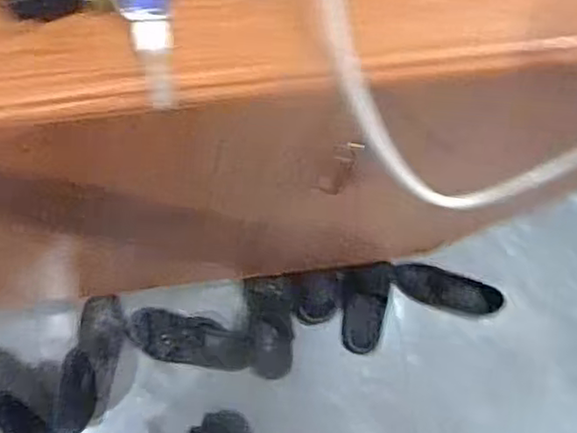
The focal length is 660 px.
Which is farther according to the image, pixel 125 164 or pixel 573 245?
pixel 573 245

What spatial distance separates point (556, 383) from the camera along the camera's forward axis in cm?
159.3

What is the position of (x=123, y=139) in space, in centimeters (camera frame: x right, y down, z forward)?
(-35.4, -16.0, 137.4)

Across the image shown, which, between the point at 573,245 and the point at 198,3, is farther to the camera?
the point at 573,245

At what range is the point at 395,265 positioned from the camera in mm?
1534

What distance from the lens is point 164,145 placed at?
1402mm

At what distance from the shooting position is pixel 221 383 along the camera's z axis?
4.740 ft

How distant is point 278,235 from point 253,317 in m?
0.196

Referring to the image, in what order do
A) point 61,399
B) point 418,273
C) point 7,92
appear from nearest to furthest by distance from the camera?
1. point 7,92
2. point 61,399
3. point 418,273

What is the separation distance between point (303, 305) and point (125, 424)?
0.476 meters

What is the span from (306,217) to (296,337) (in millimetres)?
270

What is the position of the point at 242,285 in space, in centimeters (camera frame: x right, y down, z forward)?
(-11.0, 15.8, 147.9)

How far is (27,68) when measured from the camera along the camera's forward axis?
0.326 meters

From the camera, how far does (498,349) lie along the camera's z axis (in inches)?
62.35

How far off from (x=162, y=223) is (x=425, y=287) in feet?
2.046

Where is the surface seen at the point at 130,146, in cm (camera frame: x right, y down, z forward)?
(-33.8, -14.5, 137.7)

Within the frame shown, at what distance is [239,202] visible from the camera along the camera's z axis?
4.811 ft

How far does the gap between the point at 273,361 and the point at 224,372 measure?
114 millimetres

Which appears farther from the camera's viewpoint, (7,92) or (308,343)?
(308,343)

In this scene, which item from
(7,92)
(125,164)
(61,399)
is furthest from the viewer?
(125,164)

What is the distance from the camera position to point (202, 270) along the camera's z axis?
1463mm

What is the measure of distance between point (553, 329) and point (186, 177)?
930 mm

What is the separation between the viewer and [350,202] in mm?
1497
